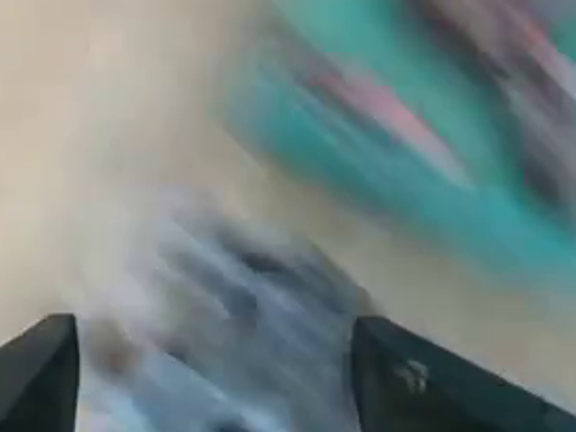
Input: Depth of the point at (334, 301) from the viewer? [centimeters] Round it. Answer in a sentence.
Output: Along the camera's viewing axis, the point at (334, 301) is 28 centimeters out.
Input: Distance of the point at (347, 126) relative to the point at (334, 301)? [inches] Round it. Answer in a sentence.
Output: The distance from the point at (334, 301) to the point at (347, 126) is 3 inches.
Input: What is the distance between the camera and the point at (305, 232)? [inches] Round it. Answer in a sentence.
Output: Relative to the camera, the point at (305, 232) sits at a depth of 11 inches.
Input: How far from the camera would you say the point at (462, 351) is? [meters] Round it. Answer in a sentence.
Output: The camera sees the point at (462, 351) at a depth of 0.31 meters.
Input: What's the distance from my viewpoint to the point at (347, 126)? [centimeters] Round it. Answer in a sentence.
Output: In this image, the depth of the point at (347, 126) is roughly 31 centimeters.
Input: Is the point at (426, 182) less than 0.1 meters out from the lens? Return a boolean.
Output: false
